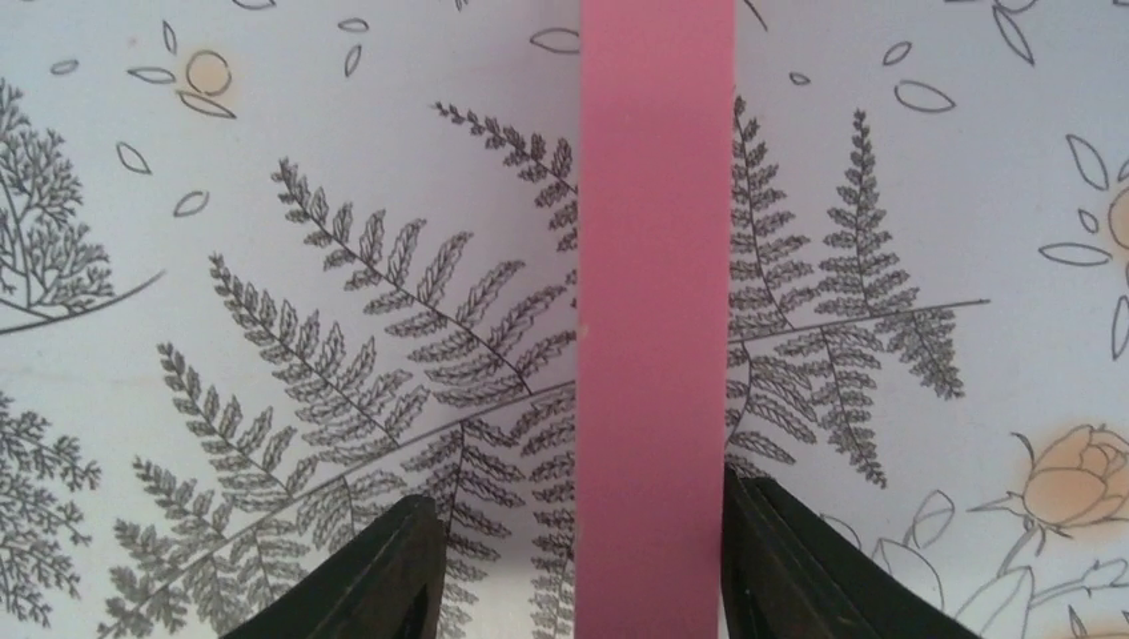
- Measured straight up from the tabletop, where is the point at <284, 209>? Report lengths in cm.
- Its height is 0.0 cm.
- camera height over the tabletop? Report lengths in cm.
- The camera is at 9.5 cm.
